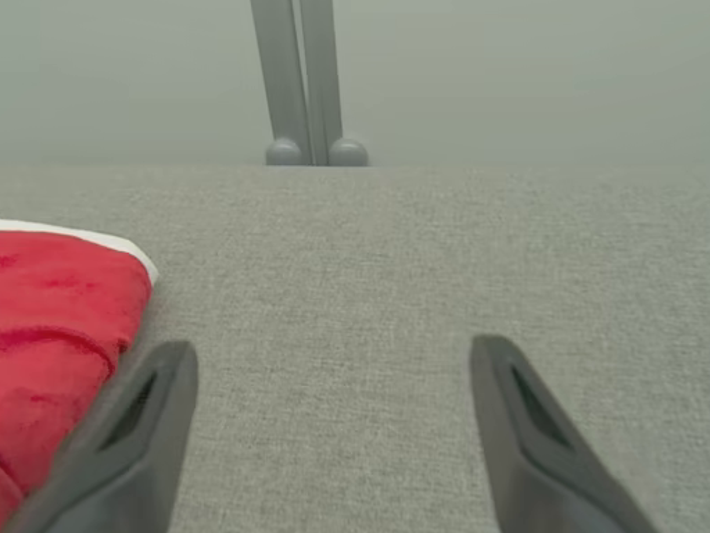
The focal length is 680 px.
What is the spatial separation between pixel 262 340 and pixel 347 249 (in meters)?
0.07

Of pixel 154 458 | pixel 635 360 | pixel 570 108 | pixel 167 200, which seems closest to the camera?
pixel 154 458

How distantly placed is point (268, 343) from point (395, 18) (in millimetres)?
446

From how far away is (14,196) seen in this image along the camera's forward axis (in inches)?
15.97

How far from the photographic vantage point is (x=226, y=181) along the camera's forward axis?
41.4 cm

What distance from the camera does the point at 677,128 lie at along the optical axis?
659 mm

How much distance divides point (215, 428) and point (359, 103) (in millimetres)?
506

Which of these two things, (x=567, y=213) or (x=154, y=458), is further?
(x=567, y=213)

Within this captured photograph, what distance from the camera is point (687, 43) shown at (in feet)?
2.01

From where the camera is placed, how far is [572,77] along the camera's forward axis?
0.65 m

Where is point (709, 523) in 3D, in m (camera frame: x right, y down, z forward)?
(0.107, 0.078, 0.210)

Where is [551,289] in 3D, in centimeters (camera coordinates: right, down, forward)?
(8.4, 1.0, 30.1)

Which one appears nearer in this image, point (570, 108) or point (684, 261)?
point (684, 261)

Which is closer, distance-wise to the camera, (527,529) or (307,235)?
(527,529)

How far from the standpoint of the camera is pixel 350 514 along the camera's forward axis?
216 millimetres

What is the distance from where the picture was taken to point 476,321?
28.6 cm

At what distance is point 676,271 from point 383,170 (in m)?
0.17

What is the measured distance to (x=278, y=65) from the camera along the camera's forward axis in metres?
0.69

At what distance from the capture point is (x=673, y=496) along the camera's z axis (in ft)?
0.71

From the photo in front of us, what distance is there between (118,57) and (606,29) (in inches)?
18.41

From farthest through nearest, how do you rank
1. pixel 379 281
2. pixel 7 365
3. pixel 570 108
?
pixel 570 108
pixel 379 281
pixel 7 365

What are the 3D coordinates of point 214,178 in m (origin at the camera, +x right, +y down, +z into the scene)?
(-0.085, -0.053, 0.415)

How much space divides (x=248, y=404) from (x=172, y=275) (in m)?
0.10
